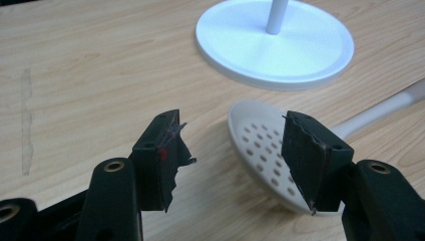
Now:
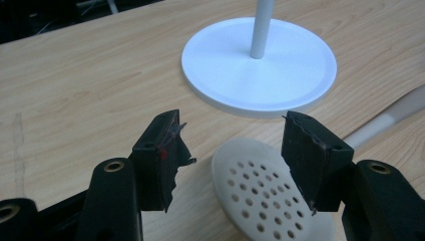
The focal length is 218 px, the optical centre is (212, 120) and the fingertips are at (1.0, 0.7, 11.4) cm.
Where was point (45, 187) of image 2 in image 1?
[52, 138]
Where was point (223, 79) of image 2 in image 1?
[237, 51]
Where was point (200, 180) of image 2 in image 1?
[211, 142]
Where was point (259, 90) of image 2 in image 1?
[273, 64]
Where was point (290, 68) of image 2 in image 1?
[306, 46]
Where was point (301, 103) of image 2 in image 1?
[315, 78]
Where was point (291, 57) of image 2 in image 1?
[307, 36]
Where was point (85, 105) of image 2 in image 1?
[96, 66]
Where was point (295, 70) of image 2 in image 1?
[311, 48]
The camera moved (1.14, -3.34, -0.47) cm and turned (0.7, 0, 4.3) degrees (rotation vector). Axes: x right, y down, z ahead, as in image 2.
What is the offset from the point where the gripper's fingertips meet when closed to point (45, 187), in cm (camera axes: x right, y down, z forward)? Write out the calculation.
Match in image 1: (52, 138)
Lens distortion: small
Corrected for the turn = (52, 138) rotated by (-0.7, 0, -4.3) degrees = (54, 153)
Shift in y = 153 - 187 = -34 px
Pixels from centre = 153 - 120 = 33 px
Depth = (focal length * move down - pixels from centre * move ahead) / shift = (218 * (-3.34) - 33 * (-0.47)) / (-34) = (-728.12 - (-15.51)) / (-34) = -712.61 / (-34) = 21.0 cm
Right of the camera ≈ -16.3 cm
Down from the camera ≈ 6.4 cm
Offset = (right, down, depth) - fingertips = (-16.3, 6.4, 21.0) - (1.0, 0.7, 11.4) = (-17.3, 5.7, 9.6) cm
Between the fingers? no
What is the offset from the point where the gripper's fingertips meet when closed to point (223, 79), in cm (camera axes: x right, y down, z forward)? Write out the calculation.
Match in image 1: (237, 51)
Lens distortion: small
Corrected for the turn = (237, 51) rotated by (-0.7, 0, -4.3) degrees = (232, 52)
Shift in y = 52 - 79 = -27 px
Pixels from centre = 52 - 120 = -68 px
Depth = (focal length * move down - pixels from centre * move ahead) / shift = (218 * (-3.34) - (-68) * (-0.47)) / (-27) = (-728.12 - 31.96) / (-27) = -760.08 / (-27) = 28.2 cm
Right of the camera = (x - centre x) * depth / focal length = (223 - 212) * 28.2 / 218 = 1.4 cm
Down from the camera = (y - centre y) * depth / focal length = (79 - 120) * 28.2 / 218 = -5.3 cm
Offset = (right, down, depth) - fingertips = (1.4, -5.3, 28.2) - (1.0, 0.7, 11.4) = (0.4, -6.0, 16.8) cm
Between the fingers? no
